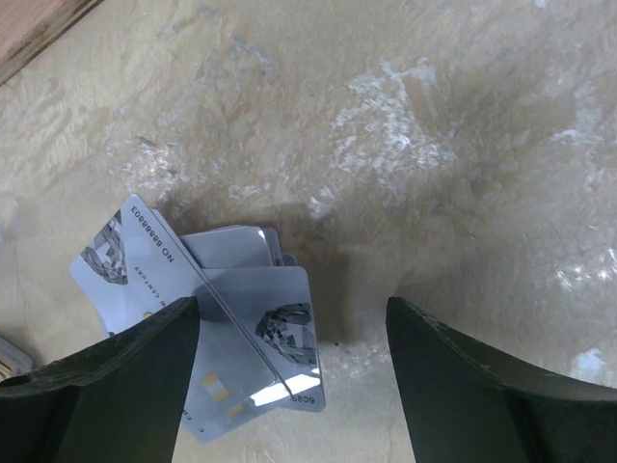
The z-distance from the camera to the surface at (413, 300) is 15.0 cm.
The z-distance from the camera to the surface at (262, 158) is 15.8 cm.
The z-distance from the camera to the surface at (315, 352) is 14.2 cm.
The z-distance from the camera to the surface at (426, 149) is 13.7 cm.
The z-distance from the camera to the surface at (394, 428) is 16.5 cm.
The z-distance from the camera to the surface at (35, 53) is 18.1 cm.
